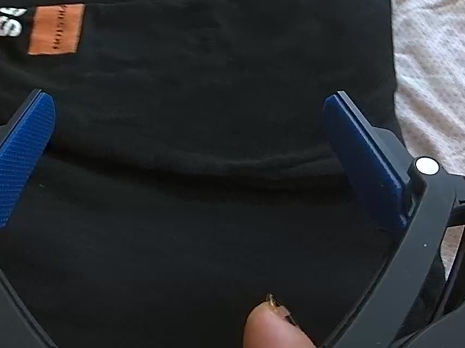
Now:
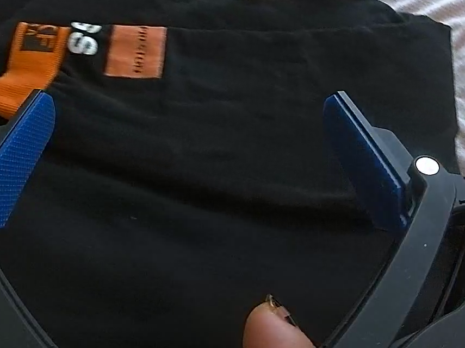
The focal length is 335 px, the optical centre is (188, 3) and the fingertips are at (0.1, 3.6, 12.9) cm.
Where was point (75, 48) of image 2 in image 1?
[1, 31]
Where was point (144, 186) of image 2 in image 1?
[53, 155]
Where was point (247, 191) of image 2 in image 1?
[162, 160]
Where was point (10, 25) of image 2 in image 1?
out of view
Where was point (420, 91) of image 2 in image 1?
[351, 48]
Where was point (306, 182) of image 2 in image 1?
[217, 149]
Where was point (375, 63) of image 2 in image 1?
[297, 21]
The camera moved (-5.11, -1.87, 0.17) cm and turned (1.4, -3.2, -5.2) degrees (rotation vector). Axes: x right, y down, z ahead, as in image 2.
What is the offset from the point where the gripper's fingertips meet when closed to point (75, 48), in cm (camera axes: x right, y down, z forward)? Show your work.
In image 1: (1, 31)
Lens distortion: too large to triangulate
Depth ≈ 24.1 cm
Right of the camera ≈ -8.5 cm
Down from the camera ≈ 3.4 cm
From the fingertips = (right, down, depth) - fingertips = (-8.5, 3.4, 24.1) - (0.1, 3.6, 12.9) = (-8.6, -0.2, 11.2) cm
Is that point where the fingertips would close? no
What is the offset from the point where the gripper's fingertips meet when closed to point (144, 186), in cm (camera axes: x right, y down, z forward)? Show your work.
In image 1: (53, 155)
Lens distortion: too large to triangulate
Depth ≈ 16.5 cm
Right of the camera ≈ -2.5 cm
Down from the camera ≈ 10.2 cm
From the fingertips = (right, down, depth) - fingertips = (-2.5, 10.2, 16.5) - (0.1, 3.6, 12.9) = (-2.6, 6.6, 3.6) cm
Is that point where the fingertips would close? no
